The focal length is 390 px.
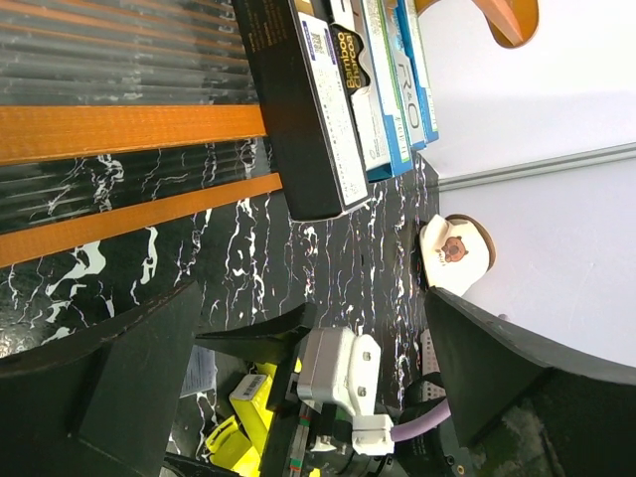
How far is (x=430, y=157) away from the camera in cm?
99.8

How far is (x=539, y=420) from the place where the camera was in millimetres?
74

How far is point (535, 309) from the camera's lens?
36.81 inches

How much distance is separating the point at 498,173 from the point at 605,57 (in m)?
0.430

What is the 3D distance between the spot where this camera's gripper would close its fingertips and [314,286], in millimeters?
404

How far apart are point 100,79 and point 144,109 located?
0.191 metres

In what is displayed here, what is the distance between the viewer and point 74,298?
294mm

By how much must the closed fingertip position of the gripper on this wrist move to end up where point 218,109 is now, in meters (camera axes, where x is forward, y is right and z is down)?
(0.073, -0.056, -0.095)

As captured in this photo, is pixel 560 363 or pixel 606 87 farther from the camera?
pixel 606 87

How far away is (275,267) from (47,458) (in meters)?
0.422

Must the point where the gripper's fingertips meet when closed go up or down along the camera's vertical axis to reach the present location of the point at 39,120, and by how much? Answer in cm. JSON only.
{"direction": "up", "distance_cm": 6.6}

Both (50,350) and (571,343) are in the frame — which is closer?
(50,350)

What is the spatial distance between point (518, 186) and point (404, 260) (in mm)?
432

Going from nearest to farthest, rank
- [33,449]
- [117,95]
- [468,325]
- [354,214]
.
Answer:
[33,449]
[468,325]
[117,95]
[354,214]

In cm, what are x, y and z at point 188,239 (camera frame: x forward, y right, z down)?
(38.6, -13.1, -0.2)

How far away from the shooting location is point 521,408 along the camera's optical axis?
8.0 centimetres

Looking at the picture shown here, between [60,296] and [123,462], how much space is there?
0.247 meters

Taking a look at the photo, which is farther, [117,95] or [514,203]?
[514,203]

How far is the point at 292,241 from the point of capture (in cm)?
52.0

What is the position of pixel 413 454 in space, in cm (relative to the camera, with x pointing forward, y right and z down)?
(24.5, 6.0, 13.6)

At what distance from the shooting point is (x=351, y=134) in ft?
0.884

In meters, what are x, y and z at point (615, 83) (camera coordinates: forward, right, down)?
(0.679, 0.525, -0.280)

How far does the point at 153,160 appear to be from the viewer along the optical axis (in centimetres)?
36.1

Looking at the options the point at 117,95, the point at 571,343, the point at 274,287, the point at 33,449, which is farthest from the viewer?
the point at 571,343

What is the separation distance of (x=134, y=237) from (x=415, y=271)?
65.6cm

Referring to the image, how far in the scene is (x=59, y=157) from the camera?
6.00 inches

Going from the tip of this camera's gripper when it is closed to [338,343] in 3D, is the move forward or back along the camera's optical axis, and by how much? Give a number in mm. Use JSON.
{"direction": "forward", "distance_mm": 61}
